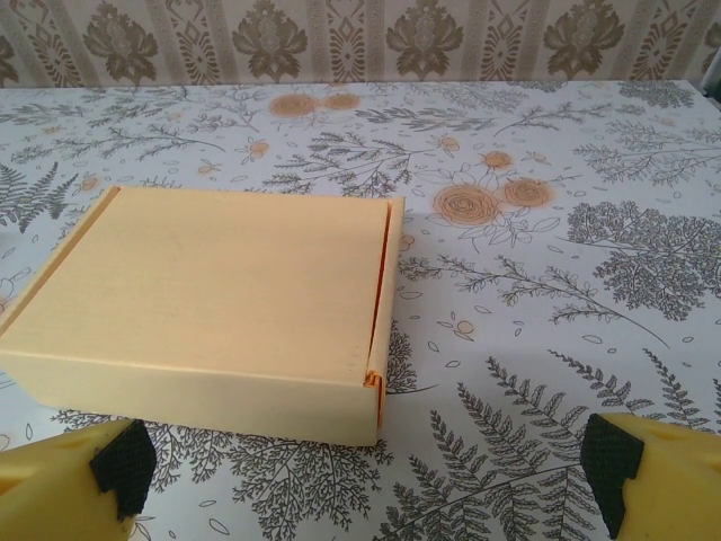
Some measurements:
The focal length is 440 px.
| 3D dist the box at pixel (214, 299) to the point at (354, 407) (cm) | 6.9 |
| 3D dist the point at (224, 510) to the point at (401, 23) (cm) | 39.3 |
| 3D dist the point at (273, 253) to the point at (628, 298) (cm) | 17.7 |
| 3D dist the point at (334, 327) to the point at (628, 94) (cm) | 35.3 |
